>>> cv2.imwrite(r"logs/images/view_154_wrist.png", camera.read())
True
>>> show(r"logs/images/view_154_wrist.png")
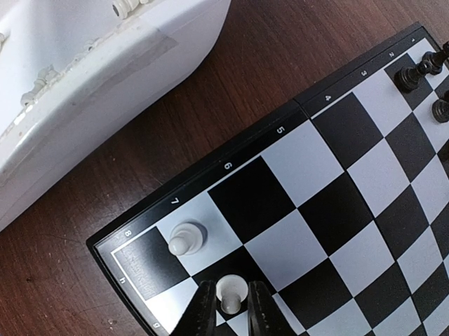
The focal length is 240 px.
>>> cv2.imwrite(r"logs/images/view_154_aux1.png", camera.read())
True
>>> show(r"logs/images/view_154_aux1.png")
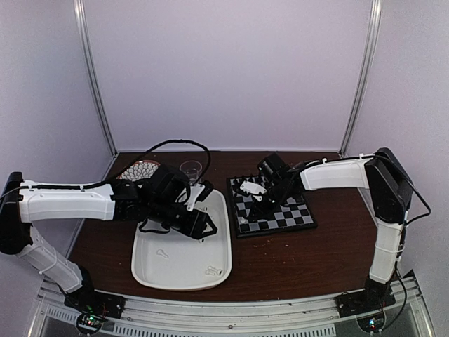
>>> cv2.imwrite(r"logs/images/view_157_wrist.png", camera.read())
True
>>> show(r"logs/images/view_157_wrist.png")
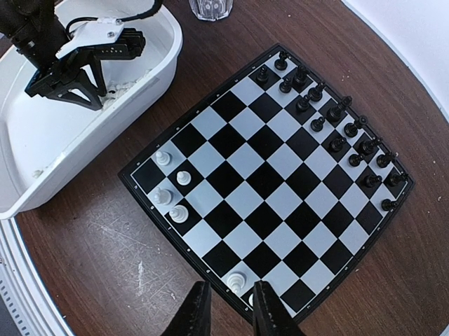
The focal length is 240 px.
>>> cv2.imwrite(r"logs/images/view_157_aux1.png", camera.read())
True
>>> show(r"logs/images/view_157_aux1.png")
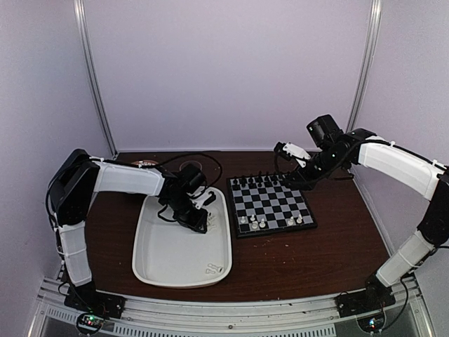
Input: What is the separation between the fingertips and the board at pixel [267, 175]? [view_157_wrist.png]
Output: About 7.2 inches
